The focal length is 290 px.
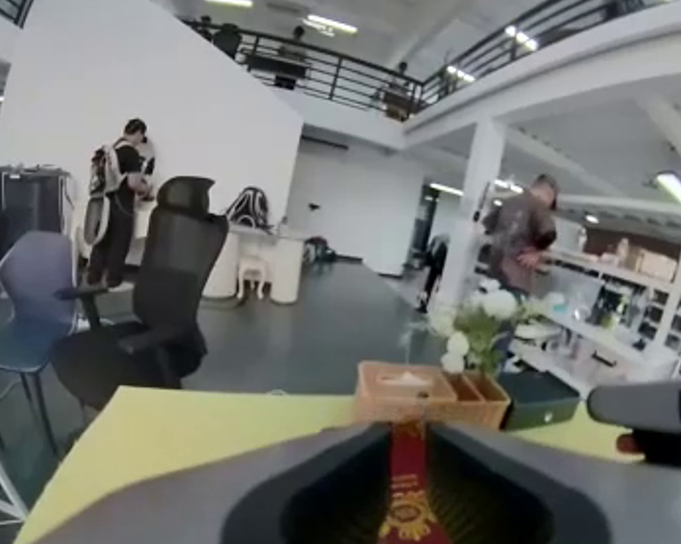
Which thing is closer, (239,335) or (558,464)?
(558,464)

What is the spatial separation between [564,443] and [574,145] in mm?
4014

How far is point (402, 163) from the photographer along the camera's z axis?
5619 millimetres

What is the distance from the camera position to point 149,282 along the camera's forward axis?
4.087 feet

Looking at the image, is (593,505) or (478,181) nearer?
(593,505)

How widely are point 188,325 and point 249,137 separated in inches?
97.83

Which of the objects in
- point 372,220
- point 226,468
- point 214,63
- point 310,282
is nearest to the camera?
point 226,468

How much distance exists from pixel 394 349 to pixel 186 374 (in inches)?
70.60

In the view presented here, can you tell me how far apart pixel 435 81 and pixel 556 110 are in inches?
121.18

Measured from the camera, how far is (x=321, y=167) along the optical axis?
5.352 metres

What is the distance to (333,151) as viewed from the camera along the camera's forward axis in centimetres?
531.3

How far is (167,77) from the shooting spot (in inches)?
102.07

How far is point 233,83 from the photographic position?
2801mm

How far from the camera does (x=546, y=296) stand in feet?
6.363

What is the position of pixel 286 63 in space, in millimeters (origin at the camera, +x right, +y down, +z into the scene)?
(-971, -3305, 4216)

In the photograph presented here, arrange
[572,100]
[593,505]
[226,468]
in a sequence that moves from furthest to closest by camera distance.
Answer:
[572,100]
[226,468]
[593,505]

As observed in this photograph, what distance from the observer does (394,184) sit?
569.5 cm

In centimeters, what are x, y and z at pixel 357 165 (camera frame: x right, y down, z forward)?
(27.7, -204.1, 546.5)

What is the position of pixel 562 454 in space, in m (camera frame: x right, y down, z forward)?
(0.061, 0.054, 0.060)

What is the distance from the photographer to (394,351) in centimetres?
248.5

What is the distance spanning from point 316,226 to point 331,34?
3.787m

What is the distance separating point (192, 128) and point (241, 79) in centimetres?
71.8

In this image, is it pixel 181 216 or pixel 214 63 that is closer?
pixel 181 216
